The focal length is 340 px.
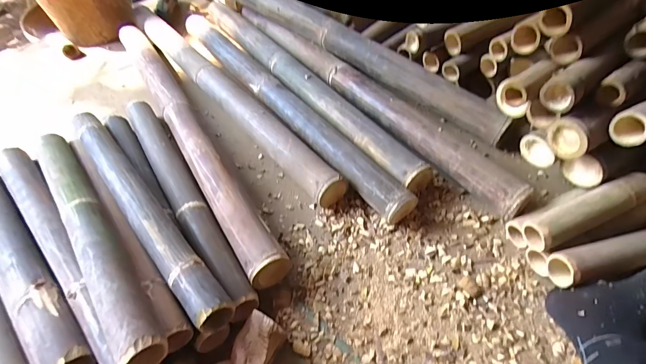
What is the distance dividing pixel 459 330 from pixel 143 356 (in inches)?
18.49

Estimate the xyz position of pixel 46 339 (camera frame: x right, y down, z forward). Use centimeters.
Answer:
(-39.6, 22.6, 50.9)

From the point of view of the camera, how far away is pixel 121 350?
17.21 inches

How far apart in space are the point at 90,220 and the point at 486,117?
79.5 centimetres

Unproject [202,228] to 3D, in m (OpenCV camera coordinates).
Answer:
(-0.231, 0.090, 0.671)

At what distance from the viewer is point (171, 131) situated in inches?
34.60

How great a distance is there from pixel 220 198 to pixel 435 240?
43.0 cm

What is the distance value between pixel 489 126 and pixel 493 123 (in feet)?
0.034

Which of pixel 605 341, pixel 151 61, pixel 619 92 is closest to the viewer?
pixel 605 341

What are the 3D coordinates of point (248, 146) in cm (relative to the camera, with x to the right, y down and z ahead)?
(-18.5, -8.9, 87.3)

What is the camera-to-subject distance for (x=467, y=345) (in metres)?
0.540

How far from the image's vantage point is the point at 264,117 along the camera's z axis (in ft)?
2.727

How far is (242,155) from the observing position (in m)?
0.857

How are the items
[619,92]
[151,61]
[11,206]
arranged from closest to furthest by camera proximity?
1. [619,92]
2. [11,206]
3. [151,61]

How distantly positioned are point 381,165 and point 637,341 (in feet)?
1.566

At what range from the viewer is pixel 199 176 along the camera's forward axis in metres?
0.750

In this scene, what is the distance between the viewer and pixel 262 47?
103.2 cm

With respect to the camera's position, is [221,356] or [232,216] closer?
[221,356]

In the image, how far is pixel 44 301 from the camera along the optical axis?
552 mm

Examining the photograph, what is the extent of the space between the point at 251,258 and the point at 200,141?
0.331 m

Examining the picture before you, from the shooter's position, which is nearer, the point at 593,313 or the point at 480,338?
the point at 593,313

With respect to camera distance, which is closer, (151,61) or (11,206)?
(11,206)

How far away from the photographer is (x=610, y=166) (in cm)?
59.1
